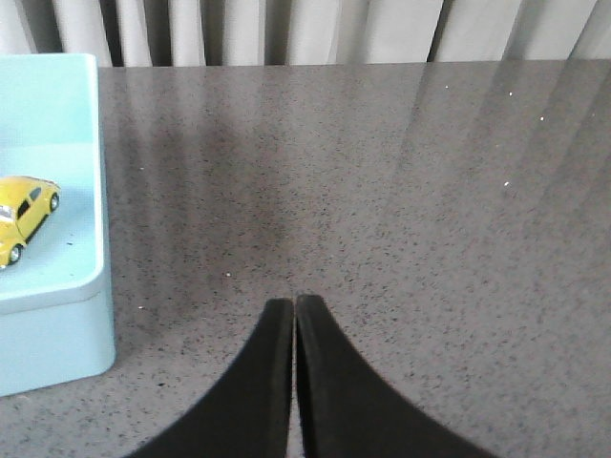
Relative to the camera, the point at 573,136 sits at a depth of 66.4cm.
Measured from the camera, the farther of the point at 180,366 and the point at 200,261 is the point at 200,261.
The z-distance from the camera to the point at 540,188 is 56.2cm.
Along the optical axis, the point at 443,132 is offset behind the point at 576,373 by 26.1cm.
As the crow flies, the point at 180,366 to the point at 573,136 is 60.4cm.
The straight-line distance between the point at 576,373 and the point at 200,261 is 32.1cm.
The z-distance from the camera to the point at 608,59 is 87.2cm.
